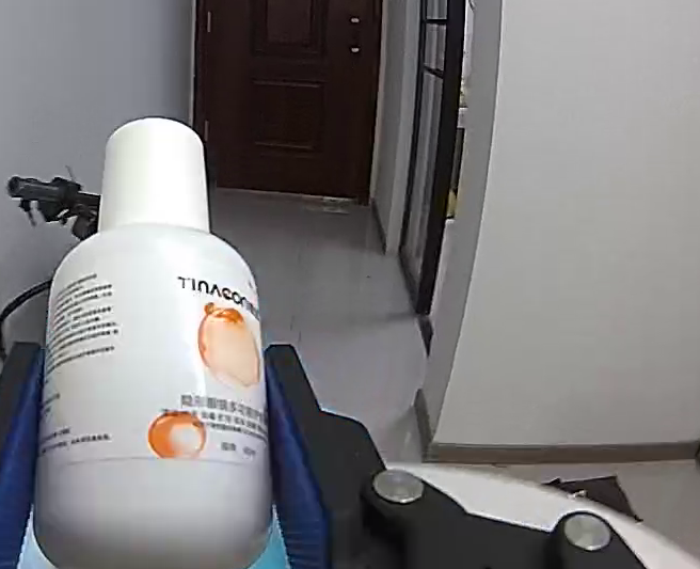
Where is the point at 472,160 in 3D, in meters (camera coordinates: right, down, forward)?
(0.324, -0.303, 1.654)

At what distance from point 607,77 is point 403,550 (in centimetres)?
156.8

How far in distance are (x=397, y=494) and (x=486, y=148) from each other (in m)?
1.549

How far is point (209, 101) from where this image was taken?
12.402 feet

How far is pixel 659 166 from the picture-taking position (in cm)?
150.2

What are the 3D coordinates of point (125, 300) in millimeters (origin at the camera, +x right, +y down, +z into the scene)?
(-36, 3, 102)

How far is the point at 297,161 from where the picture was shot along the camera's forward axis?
3920 mm

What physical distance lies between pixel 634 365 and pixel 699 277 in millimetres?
295

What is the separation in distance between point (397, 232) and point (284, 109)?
1.120 metres

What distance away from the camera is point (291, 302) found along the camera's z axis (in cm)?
269.4

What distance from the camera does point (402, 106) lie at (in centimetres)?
324.4

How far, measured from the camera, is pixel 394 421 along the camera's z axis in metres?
1.998

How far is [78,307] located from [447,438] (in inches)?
70.43

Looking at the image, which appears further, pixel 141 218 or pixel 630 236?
pixel 630 236

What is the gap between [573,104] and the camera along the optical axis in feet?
4.766

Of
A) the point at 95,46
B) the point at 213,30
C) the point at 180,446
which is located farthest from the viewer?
the point at 213,30

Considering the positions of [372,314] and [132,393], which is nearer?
[132,393]

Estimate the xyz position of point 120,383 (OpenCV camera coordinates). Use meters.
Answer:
(-0.034, 0.016, 0.094)

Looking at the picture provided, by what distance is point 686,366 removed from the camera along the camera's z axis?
5.613ft

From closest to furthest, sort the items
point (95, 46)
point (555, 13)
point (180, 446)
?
point (180, 446) → point (555, 13) → point (95, 46)

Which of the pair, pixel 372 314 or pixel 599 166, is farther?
pixel 372 314

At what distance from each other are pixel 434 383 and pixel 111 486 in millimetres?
1832

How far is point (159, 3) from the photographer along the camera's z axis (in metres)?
2.737
